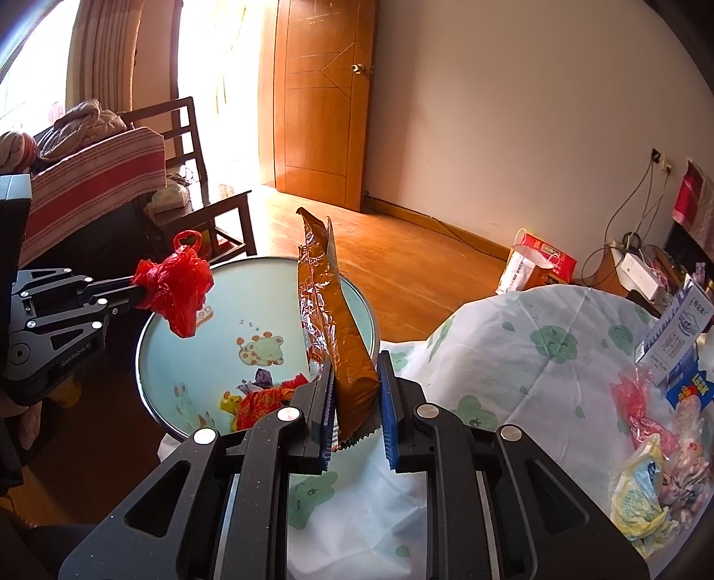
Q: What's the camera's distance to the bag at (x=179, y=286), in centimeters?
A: Somewhere near 17.1 cm.
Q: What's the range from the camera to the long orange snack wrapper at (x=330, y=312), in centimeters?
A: Looks like 12.3 cm.
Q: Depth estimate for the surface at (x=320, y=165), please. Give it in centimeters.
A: That's 174.3 cm.
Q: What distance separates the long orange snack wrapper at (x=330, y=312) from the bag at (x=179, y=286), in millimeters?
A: I get 126 mm.
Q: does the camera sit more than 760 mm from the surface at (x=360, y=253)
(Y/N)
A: Y
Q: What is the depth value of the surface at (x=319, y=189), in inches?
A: The camera is 73.3 in from the surface at (x=319, y=189).
